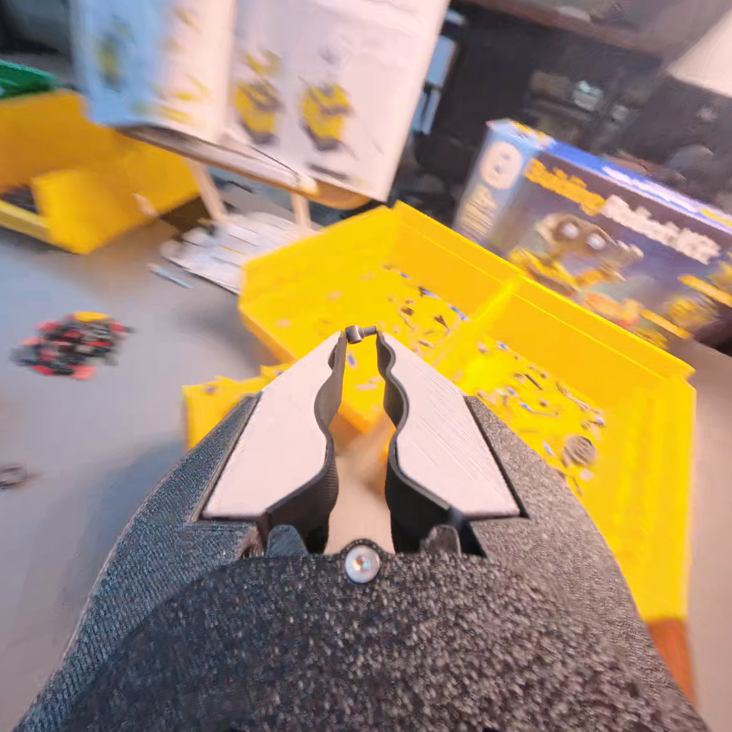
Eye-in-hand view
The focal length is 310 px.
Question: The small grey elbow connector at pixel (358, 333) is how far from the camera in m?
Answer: Its depth is about 0.151 meters.

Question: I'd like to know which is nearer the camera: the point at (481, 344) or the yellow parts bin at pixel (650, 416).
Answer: That's the yellow parts bin at pixel (650, 416).

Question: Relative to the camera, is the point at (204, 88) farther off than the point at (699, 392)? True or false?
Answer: false

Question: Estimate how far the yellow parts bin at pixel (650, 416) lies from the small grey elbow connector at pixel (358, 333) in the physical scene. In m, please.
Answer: The distance is about 0.367 meters.

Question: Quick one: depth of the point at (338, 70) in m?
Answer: 0.280 meters.

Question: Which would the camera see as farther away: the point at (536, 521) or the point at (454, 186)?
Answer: The point at (454, 186) is further.

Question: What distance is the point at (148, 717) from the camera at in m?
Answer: 0.037 meters from the camera.

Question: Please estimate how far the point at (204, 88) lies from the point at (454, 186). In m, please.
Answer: Best guess: 1.850 meters.

